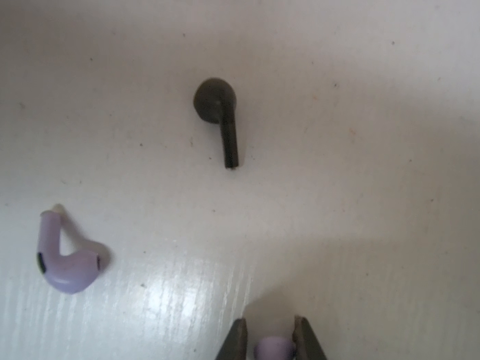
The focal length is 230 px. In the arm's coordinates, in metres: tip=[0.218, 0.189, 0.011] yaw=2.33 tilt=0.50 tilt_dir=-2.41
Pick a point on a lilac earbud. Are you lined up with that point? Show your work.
Lilac earbud: pixel (274, 351)
Where the gripper would land: (268, 326)
Gap right in the image ≈ 0.002 m
Gap up in the image ≈ -0.006 m
Image right, in the arm's axes = (cos(yaw), sin(yaw)) = (cos(2.33), sin(2.33)) = (-0.688, 0.725)
Image up, in the arm's axes = (-sin(yaw), cos(yaw)) = (-0.725, -0.688)
Move = gap right * image right + gap up * image up = 0.002 * (-0.688, 0.725) + (-0.006) * (-0.725, -0.688) = (0.003, 0.006) m
Goal = tip + move = (0.218, 0.189) + (0.003, 0.006) = (0.221, 0.195) m
Distance to move = sqrt(0.003^2 + 0.006^2) = 0.007 m
Lined up (within 0.02 m)? 0.007 < 0.02, so yes
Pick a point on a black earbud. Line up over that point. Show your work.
Black earbud: pixel (219, 107)
Where the gripper would land: (268, 326)
Gap right in the image ≈ -0.018 m
Gap up in the image ≈ 0.082 m
Image right, in the arm's axes = (cos(yaw), sin(yaw)) = (cos(2.33), sin(2.33)) = (-0.688, 0.725)
Image up, in the arm's axes = (-sin(yaw), cos(yaw)) = (-0.725, -0.688)
Move = gap right * image right + gap up * image up = -0.018 * (-0.688, 0.725) + 0.082 * (-0.725, -0.688) = (-0.047, -0.069) m
Goal = tip + move = (0.218, 0.189) + (-0.047, -0.069) = (0.171, 0.120) m
Distance to move = sqrt((-0.047)^2 + (-0.069)^2) = 0.083 m
Lined up before moving (within 0.02 m)? 0.083 >= 0.02, so no
